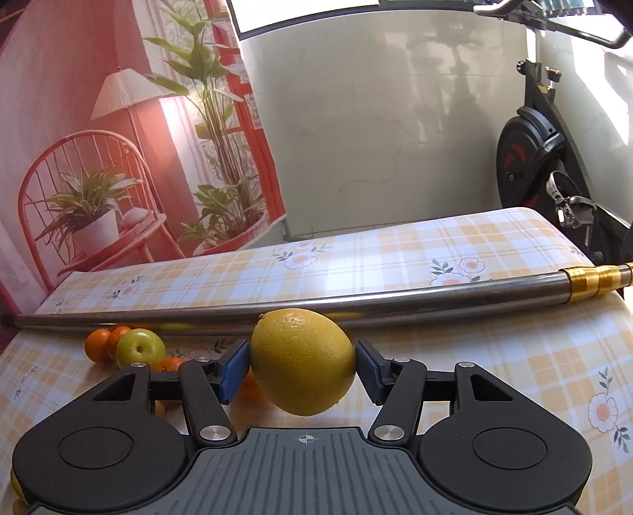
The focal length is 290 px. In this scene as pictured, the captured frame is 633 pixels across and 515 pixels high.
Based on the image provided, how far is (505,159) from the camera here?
2.890 feet

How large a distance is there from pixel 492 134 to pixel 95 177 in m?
1.495

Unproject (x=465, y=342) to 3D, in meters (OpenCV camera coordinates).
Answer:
(0.119, 0.048, 0.191)

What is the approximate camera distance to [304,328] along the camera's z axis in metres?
0.128

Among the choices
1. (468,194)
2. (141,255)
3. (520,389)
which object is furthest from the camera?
(468,194)

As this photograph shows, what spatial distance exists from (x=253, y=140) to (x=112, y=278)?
770 mm

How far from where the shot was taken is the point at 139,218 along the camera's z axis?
74.9cm

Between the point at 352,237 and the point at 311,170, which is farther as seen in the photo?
the point at 311,170

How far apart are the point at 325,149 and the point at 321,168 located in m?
0.088

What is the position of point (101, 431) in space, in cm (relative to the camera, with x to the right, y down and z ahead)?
(-4.5, 3.4, 4.7)

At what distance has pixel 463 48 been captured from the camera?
814 mm

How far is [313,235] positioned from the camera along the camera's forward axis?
4.555 ft

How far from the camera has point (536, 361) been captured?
0.510ft

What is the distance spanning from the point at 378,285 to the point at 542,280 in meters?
0.152

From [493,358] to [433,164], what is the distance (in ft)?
3.955

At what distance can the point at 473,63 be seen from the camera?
83.9 centimetres

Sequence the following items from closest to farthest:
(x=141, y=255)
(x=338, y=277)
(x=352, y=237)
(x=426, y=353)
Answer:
(x=426, y=353) → (x=338, y=277) → (x=352, y=237) → (x=141, y=255)

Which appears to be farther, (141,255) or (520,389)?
(141,255)

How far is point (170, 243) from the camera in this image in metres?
0.853

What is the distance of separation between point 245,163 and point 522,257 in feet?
3.150

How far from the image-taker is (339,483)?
42mm

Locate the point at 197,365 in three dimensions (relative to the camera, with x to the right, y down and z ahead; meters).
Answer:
(-0.037, 0.031, 0.096)

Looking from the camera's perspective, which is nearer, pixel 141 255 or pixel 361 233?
pixel 361 233
